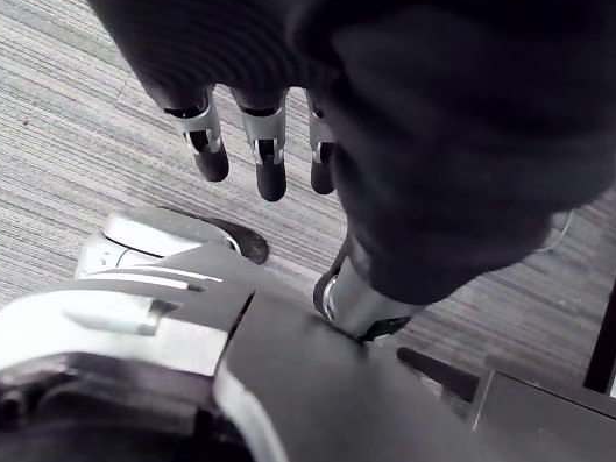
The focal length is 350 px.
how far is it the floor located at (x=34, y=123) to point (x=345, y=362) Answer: 616 mm
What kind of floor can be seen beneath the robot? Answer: It is a grey floor with a streaky, striped pattern, like carpet.
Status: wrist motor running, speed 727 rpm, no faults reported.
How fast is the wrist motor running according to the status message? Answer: The wrist motor is running at 727 rpm.
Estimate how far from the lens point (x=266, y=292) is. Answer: 158 mm
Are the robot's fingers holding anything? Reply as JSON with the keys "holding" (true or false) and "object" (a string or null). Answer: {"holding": false, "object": null}
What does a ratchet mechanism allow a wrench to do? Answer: Turn a fastener in one direction only
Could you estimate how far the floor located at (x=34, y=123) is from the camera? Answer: 520 mm
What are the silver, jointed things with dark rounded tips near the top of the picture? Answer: They are the fingers of a robotic hand.
